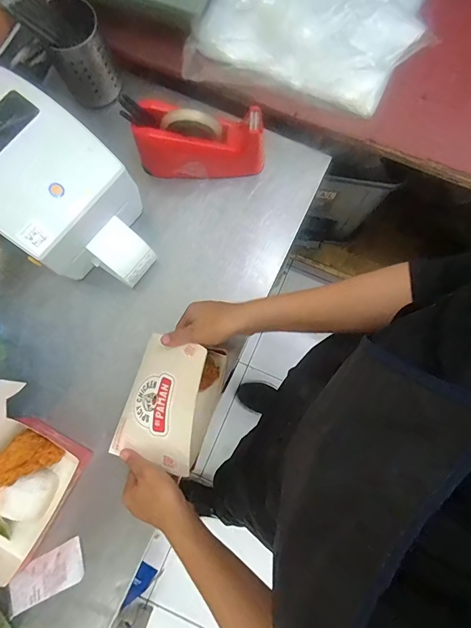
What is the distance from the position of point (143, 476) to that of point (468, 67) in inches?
31.64

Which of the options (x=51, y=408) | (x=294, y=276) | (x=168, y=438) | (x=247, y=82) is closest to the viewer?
(x=168, y=438)

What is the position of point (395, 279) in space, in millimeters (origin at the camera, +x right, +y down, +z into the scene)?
(166, -35, 393)

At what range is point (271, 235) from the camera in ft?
2.08

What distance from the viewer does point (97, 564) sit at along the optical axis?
538mm

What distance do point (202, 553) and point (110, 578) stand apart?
0.776 ft

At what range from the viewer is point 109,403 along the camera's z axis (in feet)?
1.96

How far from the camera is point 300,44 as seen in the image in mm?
611

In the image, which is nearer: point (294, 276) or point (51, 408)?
point (51, 408)

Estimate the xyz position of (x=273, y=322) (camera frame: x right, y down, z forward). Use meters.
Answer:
(0.044, 0.010, 0.440)

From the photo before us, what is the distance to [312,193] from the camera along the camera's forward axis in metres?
0.65

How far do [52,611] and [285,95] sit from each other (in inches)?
33.67

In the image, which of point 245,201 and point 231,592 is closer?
point 231,592

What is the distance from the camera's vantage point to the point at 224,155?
24.06 inches

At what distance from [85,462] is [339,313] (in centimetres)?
42.9

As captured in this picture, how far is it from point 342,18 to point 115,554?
89.6 cm

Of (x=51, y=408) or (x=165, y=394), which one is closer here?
(x=165, y=394)

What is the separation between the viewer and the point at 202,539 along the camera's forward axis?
40.0 centimetres

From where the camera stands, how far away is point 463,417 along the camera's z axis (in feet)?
0.57

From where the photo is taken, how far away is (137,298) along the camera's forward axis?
2.048 feet

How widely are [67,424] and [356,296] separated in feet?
1.50

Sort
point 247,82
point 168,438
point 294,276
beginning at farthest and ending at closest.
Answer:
point 294,276, point 247,82, point 168,438

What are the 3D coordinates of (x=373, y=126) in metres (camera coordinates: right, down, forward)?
(0.228, -0.310, 0.629)
